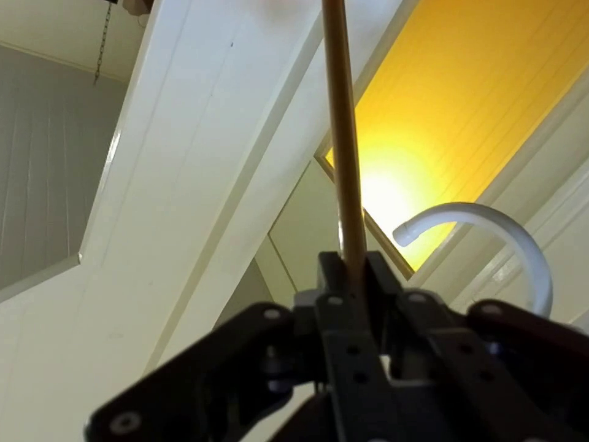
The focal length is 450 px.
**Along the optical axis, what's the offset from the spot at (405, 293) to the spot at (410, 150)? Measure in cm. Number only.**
200.2

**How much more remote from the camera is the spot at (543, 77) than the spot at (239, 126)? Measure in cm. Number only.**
108.2

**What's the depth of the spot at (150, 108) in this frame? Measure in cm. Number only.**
59.0

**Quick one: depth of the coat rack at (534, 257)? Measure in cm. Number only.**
31.7

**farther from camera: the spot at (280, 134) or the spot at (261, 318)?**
spot at (280, 134)

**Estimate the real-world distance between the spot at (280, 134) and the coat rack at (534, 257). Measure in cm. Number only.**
42.2

